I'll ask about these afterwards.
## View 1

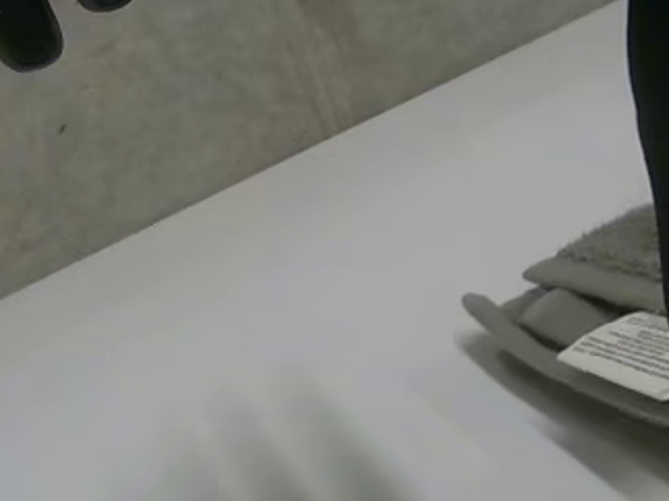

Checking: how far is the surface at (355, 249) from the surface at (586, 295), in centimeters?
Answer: 17cm.
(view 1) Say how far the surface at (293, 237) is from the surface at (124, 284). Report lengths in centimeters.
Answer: 13cm.
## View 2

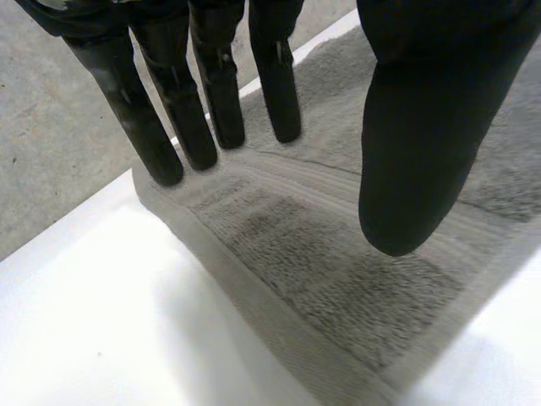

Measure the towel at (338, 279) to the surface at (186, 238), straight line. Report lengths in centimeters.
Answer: 13cm.
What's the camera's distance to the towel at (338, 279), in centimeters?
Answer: 15cm.
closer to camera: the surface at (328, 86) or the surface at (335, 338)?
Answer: The surface at (335, 338).
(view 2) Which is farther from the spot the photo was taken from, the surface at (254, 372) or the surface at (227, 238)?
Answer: The surface at (227, 238).
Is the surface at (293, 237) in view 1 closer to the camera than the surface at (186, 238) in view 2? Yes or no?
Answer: No.
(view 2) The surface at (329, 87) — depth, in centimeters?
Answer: 33cm.
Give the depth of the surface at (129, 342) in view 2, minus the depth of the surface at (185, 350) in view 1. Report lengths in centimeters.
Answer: -24cm.
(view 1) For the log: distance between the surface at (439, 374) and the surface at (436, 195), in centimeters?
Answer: 19cm.
